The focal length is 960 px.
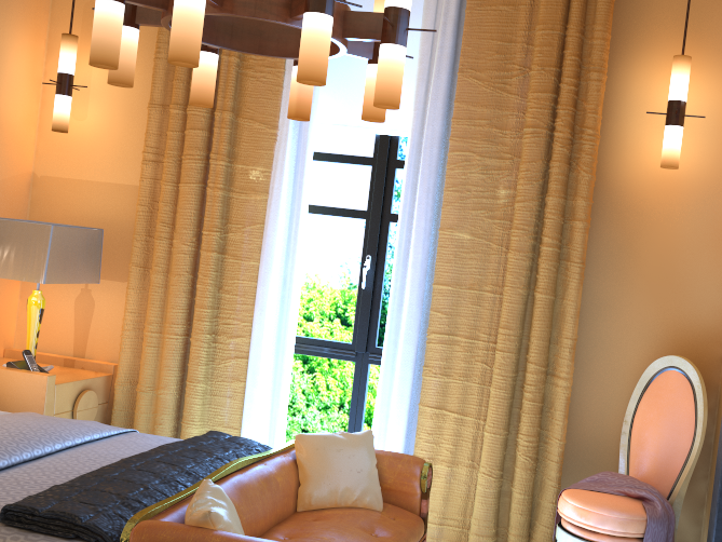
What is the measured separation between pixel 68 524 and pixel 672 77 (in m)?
3.26

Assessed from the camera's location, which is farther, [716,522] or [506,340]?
[506,340]

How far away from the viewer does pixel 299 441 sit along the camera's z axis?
406cm

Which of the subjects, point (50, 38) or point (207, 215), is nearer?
point (207, 215)

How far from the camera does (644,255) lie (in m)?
4.69

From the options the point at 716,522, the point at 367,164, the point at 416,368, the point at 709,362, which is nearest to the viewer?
the point at 716,522

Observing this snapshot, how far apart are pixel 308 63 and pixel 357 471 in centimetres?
188

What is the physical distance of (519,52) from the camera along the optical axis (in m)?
4.73

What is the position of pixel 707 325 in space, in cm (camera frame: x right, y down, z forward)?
(171, 27, 460)

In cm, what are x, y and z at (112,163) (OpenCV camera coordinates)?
(-139, -61, 552)

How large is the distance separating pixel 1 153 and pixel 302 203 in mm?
1693

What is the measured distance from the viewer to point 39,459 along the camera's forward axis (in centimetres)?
376

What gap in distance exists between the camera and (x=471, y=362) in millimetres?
4798

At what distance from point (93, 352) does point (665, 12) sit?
3.60 m

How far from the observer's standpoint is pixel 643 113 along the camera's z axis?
470cm

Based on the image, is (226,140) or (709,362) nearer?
(709,362)

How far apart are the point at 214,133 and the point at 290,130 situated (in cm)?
41

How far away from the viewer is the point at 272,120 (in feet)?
16.7

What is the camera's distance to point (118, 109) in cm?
551

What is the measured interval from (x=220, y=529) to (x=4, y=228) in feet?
8.62

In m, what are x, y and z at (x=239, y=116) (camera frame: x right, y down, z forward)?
(-0.64, -0.82, 5.15)

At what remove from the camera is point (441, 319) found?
4831 millimetres

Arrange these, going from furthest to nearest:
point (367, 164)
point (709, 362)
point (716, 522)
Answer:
1. point (367, 164)
2. point (709, 362)
3. point (716, 522)
